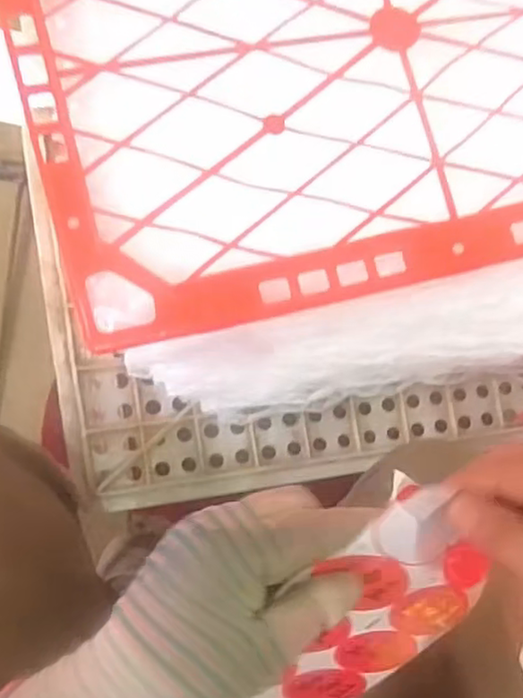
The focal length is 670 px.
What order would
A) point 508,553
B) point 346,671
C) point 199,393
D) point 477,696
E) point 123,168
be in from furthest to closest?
1. point 199,393
2. point 477,696
3. point 123,168
4. point 346,671
5. point 508,553

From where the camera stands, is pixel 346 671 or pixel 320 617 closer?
pixel 320 617

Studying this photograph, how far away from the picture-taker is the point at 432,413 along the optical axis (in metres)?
0.626

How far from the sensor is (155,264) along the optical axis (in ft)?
1.206

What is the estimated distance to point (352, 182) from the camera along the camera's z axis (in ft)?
1.247

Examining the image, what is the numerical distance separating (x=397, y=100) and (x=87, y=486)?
0.403m

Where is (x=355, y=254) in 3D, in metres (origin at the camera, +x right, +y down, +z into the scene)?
(0.053, -0.051, 0.373)

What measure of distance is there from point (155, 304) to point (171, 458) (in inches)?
10.44

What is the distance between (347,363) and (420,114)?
18.5 centimetres

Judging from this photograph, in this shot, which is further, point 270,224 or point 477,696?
point 477,696

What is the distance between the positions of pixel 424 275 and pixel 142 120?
17.2cm

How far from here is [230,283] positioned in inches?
14.58

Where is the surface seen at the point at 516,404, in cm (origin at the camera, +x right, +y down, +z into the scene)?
(25.3, 5.5, 63.2)

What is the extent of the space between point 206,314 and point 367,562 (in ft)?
0.528

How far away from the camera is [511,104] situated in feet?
1.264

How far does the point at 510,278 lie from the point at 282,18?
19.9cm

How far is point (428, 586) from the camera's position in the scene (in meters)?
0.310

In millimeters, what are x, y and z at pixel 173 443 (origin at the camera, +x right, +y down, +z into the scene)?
(-77, 87, 612)

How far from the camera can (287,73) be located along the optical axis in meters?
0.397

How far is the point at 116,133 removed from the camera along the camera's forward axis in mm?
383

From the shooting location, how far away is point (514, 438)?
0.622 metres

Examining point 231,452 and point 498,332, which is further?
point 231,452

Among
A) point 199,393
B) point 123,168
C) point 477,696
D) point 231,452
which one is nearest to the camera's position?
point 123,168
